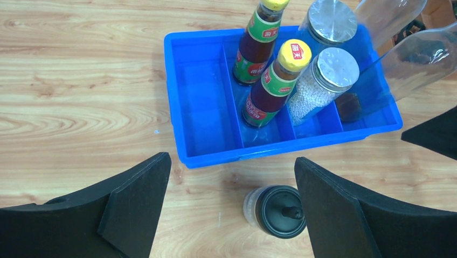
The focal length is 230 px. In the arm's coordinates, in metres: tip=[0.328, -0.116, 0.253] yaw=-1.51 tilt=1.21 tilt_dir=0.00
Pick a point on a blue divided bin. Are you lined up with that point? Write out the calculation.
Blue divided bin: at (216, 141)
Spot straight below the gripper: (210, 190)
Gap right in the picture ~ 0.005 m
Gap up in the picture ~ 0.081 m
Picture right, in the arm's axes = (cos(yaw), sin(yaw)) = (cos(-1.51), sin(-1.51)) = (0.061, -0.998)
Picture up, in the arm's axes = (-sin(yaw), cos(yaw)) = (0.998, 0.061)
Move = gap right * picture right + gap up * picture up = 0.005 * (0.061, -0.998) + 0.081 * (0.998, 0.061) = (0.081, 0.000) m
Target = tip + move = (0.328, -0.116) + (0.081, 0.000) = (0.409, -0.116) m
Distance to move = sqrt(0.081**2 + 0.000**2) = 0.081 m
Lined up (within 0.02 m)? 0.081 >= 0.02, so no
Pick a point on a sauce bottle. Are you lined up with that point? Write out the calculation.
Sauce bottle: at (257, 40)
Spot straight below the gripper: (210, 190)
Gap right in the picture ~ 0.045 m
Gap up in the picture ~ 0.182 m
Picture right, in the arm's axes = (cos(yaw), sin(yaw)) = (cos(-1.51), sin(-1.51)) = (0.061, -0.998)
Picture up, in the arm's axes = (-sin(yaw), cos(yaw)) = (0.998, 0.061)
Move = gap right * picture right + gap up * picture up = 0.045 * (0.061, -0.998) + 0.182 * (0.998, 0.061) = (0.184, -0.034) m
Target = tip + move = (0.328, -0.116) + (0.184, -0.034) = (0.512, -0.150) m
Distance to move = sqrt(0.184**2 + (-0.034)**2) = 0.187 m
Lined up (within 0.02 m)? 0.187 >= 0.02, so no
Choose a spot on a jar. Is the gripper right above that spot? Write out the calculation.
Jar: at (329, 77)
Spot straight below the gripper: (210, 190)
Gap right in the picture ~ 0.127 m
Gap up in the picture ~ 0.122 m
Picture right, in the arm's axes = (cos(yaw), sin(yaw)) = (cos(-1.51), sin(-1.51)) = (0.061, -0.998)
Picture up, in the arm's axes = (-sin(yaw), cos(yaw)) = (0.998, 0.061)
Move = gap right * picture right + gap up * picture up = 0.127 * (0.061, -0.998) + 0.122 * (0.998, 0.061) = (0.130, -0.119) m
Target = tip + move = (0.328, -0.116) + (0.130, -0.119) = (0.458, -0.235) m
Distance to move = sqrt(0.130**2 + (-0.119)**2) = 0.176 m
Lined up (within 0.02 m)? 0.176 >= 0.02, so no
